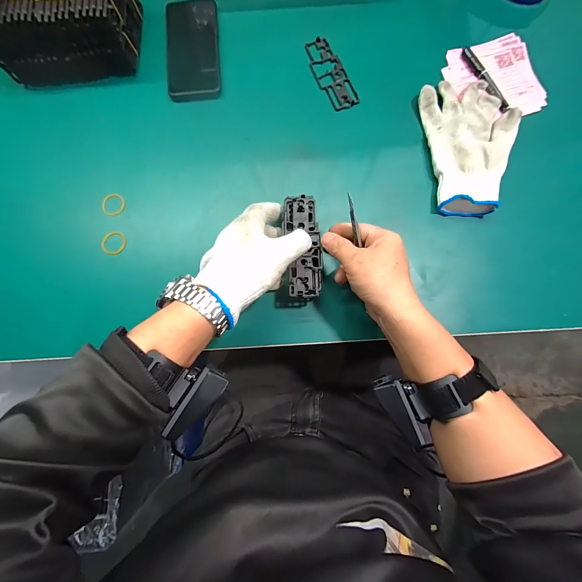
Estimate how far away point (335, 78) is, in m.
0.428
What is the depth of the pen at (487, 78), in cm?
41.8
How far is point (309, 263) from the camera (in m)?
0.349
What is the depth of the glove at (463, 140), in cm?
39.6
